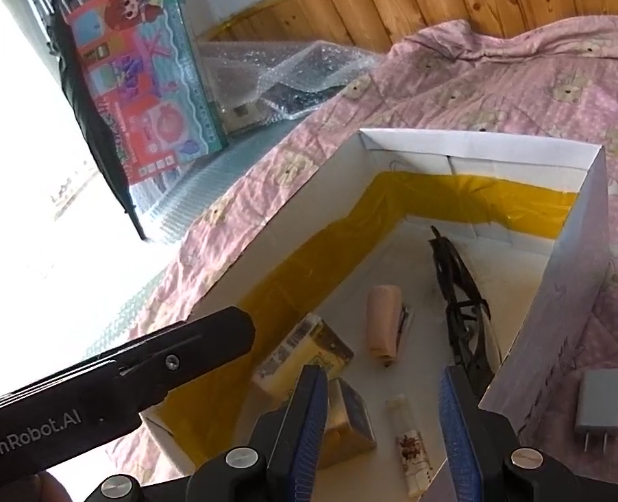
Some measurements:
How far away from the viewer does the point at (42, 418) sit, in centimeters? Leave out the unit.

8.6

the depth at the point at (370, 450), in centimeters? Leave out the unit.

28.8

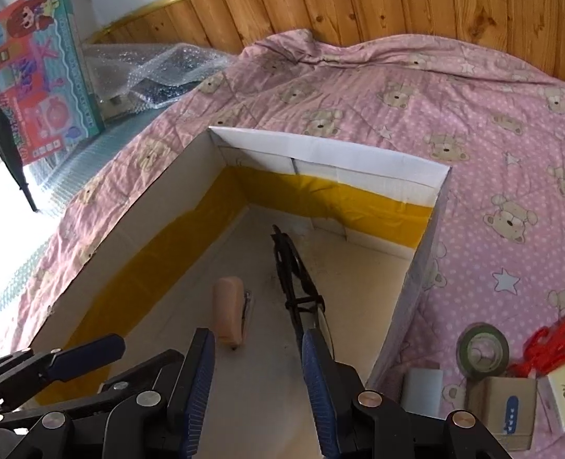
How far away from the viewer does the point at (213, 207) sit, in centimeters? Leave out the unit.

33.1

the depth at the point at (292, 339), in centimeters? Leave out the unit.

27.0

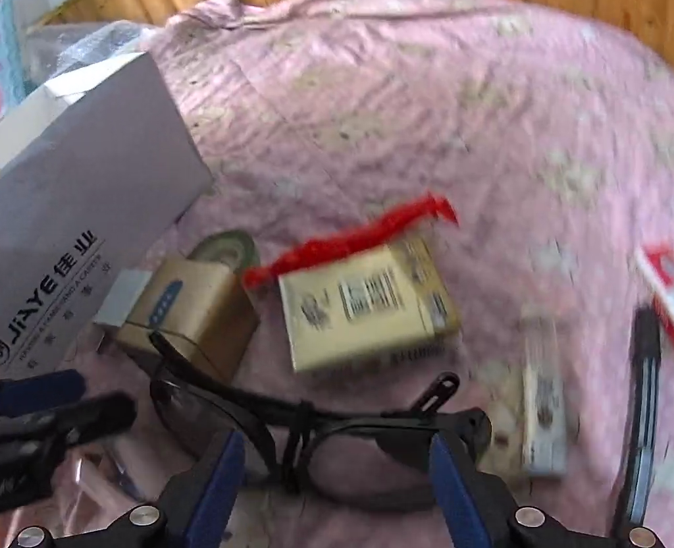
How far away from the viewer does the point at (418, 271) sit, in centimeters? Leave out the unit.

18.4

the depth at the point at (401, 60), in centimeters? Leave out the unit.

39.5

